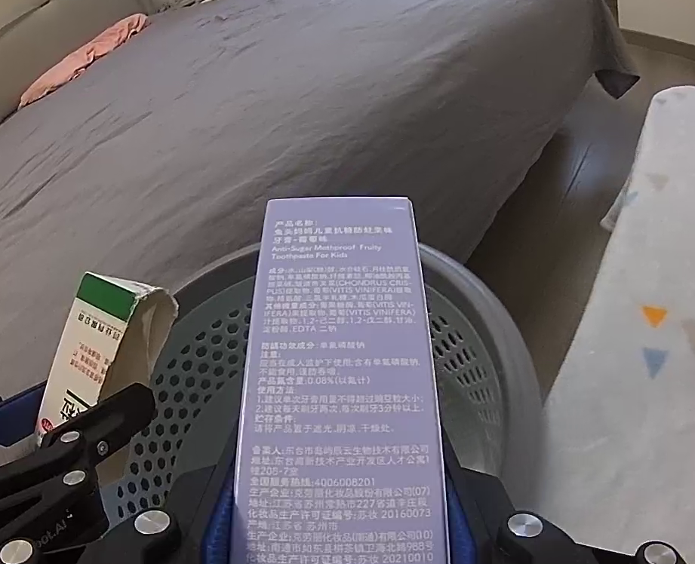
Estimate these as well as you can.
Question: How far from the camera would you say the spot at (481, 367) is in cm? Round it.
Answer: 23 cm

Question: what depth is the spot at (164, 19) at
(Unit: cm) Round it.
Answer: 163 cm

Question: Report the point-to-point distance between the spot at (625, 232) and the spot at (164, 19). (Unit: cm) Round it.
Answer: 199 cm

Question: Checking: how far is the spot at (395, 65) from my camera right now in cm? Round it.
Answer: 48 cm

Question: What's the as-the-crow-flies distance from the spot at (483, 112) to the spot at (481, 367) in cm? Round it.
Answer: 42 cm

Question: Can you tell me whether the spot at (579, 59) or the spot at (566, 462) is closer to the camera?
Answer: the spot at (566, 462)

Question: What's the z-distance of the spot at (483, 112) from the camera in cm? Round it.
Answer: 55 cm

